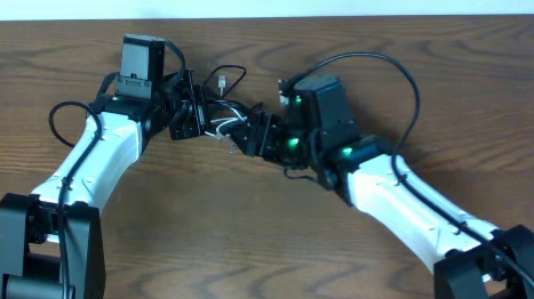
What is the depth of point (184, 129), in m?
0.813
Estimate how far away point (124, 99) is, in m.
0.665
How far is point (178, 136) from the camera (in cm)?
82.5
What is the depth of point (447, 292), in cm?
45.7
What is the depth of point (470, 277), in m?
0.445
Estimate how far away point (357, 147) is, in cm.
63.5
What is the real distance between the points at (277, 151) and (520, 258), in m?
0.381
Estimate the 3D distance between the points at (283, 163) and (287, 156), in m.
0.029
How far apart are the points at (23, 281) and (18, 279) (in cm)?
0.5
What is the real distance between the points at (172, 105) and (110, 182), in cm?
21.6
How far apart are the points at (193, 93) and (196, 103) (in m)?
0.016
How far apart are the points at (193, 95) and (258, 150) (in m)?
0.132
